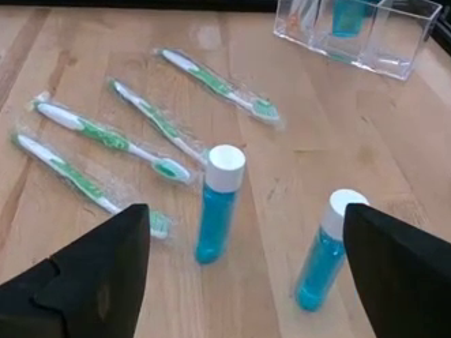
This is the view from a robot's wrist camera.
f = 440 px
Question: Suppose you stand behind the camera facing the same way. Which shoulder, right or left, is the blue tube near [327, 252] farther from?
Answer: left

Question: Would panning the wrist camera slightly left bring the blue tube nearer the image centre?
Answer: no

